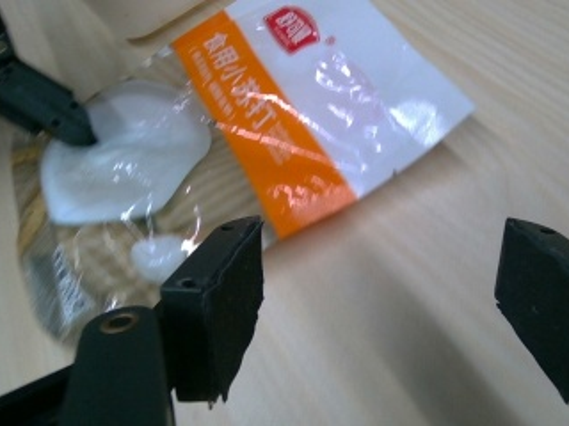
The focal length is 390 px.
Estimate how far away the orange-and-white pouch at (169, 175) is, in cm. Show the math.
Actual span ≈ 20.2 cm
Endpoints: (22, 262), (402, 39)
Apparent span = √((402 - 22)² + (262 - 39)²) = 441 px
Depth = focal length · actual span / apparent span = 390 · 20.2 / 441 = 17.9 cm
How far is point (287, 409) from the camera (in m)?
0.14
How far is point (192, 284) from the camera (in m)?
0.07
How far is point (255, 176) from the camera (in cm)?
17.2
